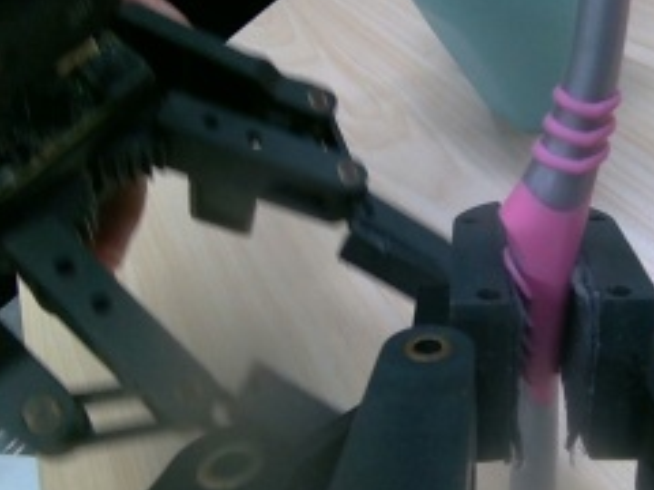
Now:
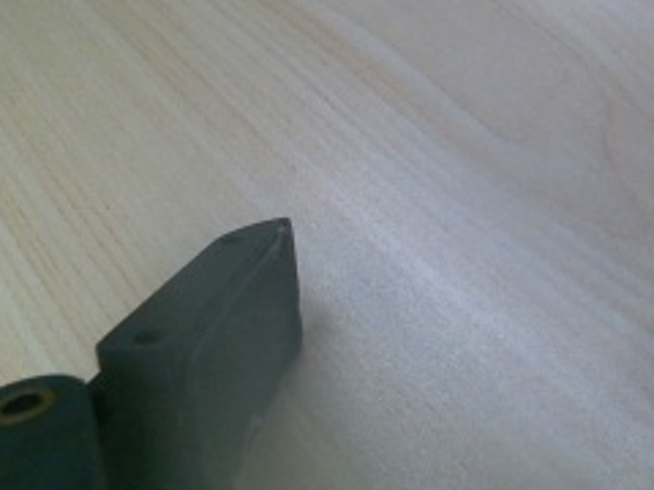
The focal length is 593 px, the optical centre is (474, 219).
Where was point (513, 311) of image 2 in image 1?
out of view
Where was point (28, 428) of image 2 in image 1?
on the gripper
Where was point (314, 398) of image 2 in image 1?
out of view
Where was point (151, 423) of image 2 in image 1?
on the gripper
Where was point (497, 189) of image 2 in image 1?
out of view
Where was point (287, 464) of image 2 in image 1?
out of view
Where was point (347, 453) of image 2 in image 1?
out of view
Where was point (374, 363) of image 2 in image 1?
out of view
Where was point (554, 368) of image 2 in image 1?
out of view
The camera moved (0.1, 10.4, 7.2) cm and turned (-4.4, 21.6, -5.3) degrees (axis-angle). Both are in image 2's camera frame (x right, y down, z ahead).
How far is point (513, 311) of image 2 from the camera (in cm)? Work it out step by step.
In image 1: out of view, so can't triangulate
Depth ≈ 10.5 cm
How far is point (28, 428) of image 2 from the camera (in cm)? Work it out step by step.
In image 1: it moves with the camera, so can't triangulate
Depth ≈ 5.4 cm
